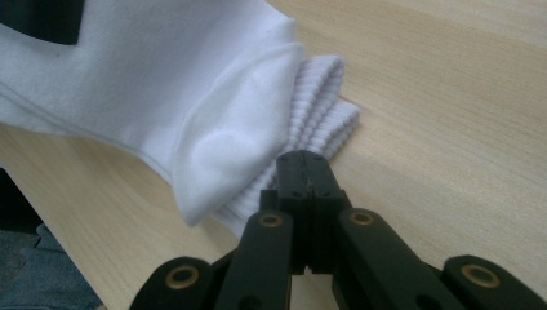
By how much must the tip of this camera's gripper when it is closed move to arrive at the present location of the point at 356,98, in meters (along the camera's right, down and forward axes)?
(0.028, -0.031, 0.009)

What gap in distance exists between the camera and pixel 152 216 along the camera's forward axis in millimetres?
138

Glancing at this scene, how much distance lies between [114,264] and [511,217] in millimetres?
168

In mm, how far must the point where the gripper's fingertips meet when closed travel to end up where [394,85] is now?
56

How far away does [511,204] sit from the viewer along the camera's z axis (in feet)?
0.31

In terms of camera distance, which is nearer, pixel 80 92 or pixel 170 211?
pixel 80 92

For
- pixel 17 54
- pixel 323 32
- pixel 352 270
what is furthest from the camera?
pixel 323 32

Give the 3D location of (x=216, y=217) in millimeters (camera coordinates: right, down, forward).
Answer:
(-25, 28, 124)

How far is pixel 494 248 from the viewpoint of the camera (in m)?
0.09

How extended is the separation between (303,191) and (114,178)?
0.12m

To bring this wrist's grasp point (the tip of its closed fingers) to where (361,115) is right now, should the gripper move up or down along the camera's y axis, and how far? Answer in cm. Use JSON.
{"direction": "up", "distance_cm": 2.3}

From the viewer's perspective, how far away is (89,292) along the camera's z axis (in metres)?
0.19

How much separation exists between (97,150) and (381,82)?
0.16 metres

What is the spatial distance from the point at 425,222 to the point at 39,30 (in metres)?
0.15

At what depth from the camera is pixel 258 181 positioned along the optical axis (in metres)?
0.09

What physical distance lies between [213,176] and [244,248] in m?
0.04

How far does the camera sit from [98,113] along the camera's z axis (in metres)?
0.11

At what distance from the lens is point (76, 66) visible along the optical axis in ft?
0.33

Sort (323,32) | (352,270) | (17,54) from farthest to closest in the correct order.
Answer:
1. (323,32)
2. (17,54)
3. (352,270)

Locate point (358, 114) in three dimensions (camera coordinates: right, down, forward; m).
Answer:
(0.034, -0.016, 0.113)

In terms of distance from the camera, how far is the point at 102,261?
140 mm

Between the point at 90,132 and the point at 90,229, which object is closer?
the point at 90,132

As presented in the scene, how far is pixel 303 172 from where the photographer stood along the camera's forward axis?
0.08 meters

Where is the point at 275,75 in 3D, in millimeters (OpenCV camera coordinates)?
(1, -27, 96)

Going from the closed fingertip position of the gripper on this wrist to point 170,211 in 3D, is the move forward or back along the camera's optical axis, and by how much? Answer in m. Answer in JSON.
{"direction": "forward", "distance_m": 0.023}

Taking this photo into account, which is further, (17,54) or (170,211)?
(170,211)

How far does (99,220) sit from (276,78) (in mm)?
122
